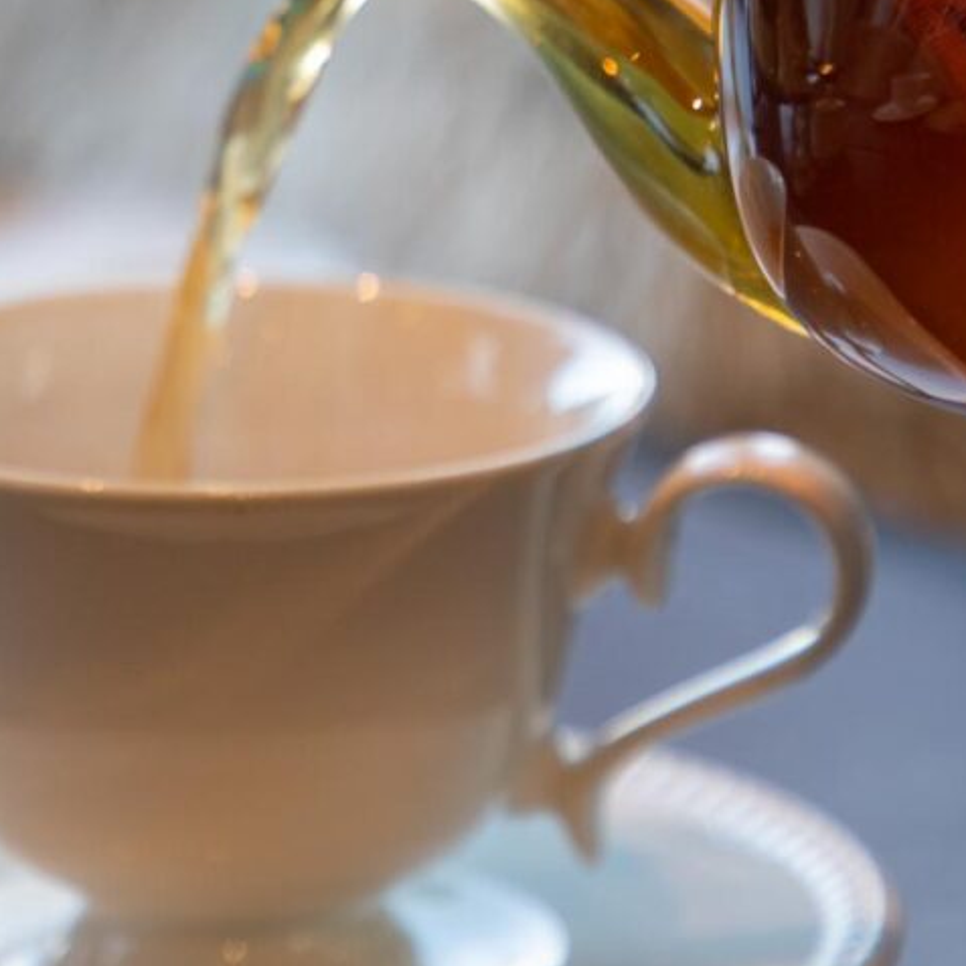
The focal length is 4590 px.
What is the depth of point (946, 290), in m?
0.406
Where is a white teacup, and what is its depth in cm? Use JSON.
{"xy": [270, 620], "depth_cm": 49.2}
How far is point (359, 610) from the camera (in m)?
0.495
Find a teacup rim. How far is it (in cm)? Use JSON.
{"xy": [215, 493], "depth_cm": 48.4}
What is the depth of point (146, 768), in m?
0.498
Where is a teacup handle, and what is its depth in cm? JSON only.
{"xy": [647, 572], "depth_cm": 53.0}
